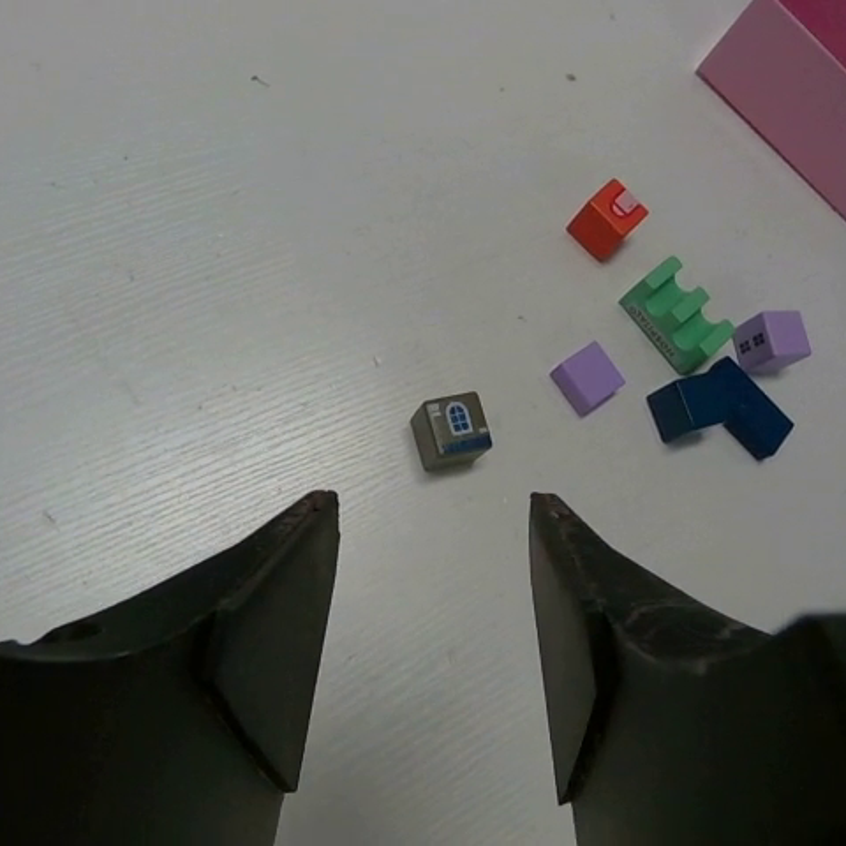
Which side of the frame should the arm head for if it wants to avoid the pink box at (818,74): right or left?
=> left
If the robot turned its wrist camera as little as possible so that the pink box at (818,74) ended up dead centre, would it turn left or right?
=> right
